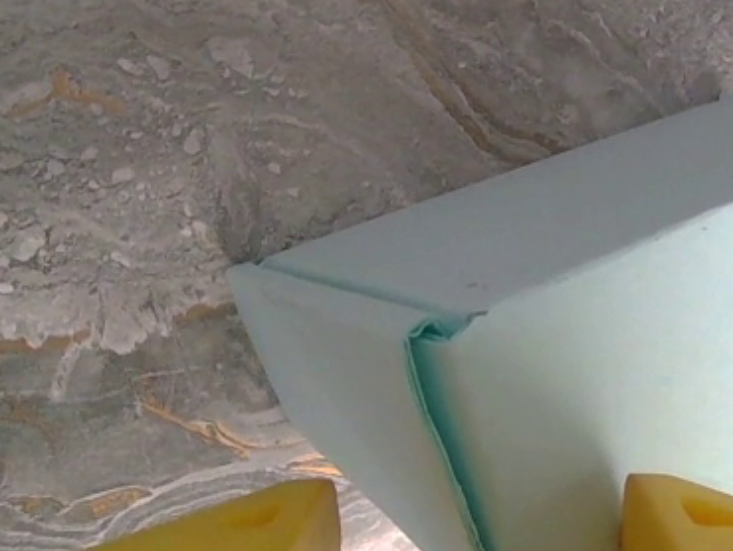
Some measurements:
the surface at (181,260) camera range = 6.8 in
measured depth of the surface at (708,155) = 5.3 in
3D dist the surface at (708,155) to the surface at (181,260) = 4.3 in
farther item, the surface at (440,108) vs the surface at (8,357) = the surface at (440,108)
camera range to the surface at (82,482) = 6.7 in
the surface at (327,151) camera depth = 7.2 in
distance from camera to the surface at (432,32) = 7.4 in
